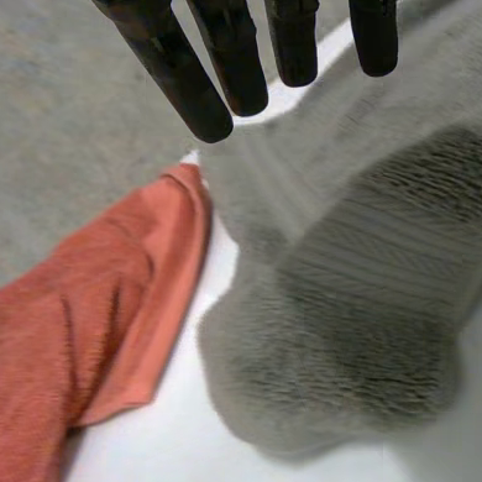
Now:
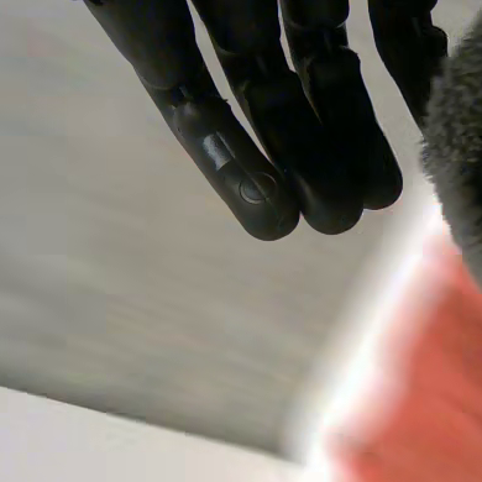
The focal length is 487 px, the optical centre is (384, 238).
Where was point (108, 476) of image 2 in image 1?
out of view
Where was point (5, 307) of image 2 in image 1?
out of view
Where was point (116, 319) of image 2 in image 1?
out of view
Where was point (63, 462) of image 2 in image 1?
out of view
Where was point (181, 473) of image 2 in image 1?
out of view
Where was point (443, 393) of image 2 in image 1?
[56, 279]
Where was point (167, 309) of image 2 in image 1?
out of view
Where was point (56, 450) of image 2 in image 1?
out of view
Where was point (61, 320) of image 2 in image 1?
out of view
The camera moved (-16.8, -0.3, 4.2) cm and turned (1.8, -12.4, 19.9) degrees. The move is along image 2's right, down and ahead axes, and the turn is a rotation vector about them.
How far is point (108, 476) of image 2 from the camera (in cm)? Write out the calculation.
Match in image 1: out of view, so can't triangulate
Depth by eye ≈ 47.3 cm
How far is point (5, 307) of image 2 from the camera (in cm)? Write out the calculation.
Match in image 1: out of view, so can't triangulate
Depth by eye ≈ 47.3 cm
